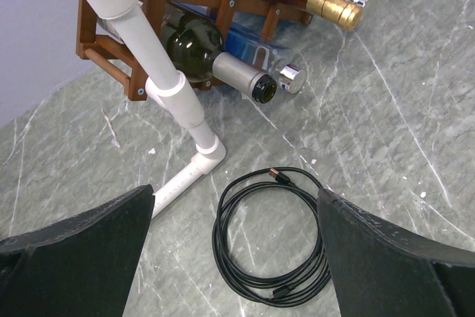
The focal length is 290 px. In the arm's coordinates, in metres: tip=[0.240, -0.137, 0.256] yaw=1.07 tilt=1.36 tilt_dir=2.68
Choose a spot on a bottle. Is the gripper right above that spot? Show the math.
Bottle: at (191, 37)
Going straight down, the gripper lands at: (279, 258)
Offset right in the picture ≈ -0.069 m
Offset up in the picture ≈ 0.208 m
Picture right, in the arm's axes = (cos(yaw), sin(yaw)) = (cos(1.07), sin(1.07)) = (0.480, 0.877)
Picture up, in the arm's axes = (-sin(yaw), cos(yaw)) = (-0.877, 0.480)
Move = offset right * picture right + offset up * picture up = -0.069 * (0.480, 0.877) + 0.208 * (-0.877, 0.480) = (-0.216, 0.039) m
Goal = tip + move = (0.240, -0.137) + (-0.216, 0.039) = (0.024, -0.098) m
Length of the move = sqrt((-0.216)^2 + 0.039^2) = 0.219 m
Lined up (within 0.02 m)? 0.219 >= 0.02, so no
